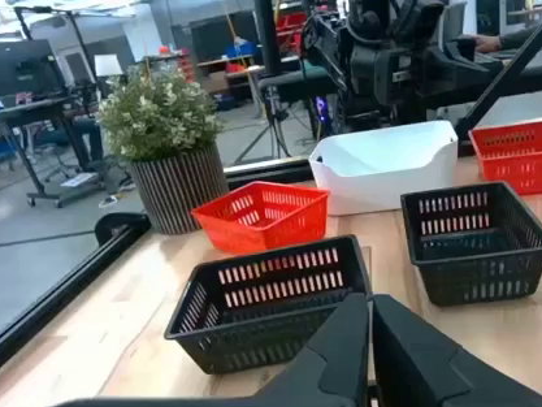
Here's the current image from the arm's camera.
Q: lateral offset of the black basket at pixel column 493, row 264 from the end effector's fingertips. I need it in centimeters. right 12.6 cm
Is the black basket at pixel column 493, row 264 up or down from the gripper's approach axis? down
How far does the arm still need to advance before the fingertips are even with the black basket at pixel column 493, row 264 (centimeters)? about 23.1 cm
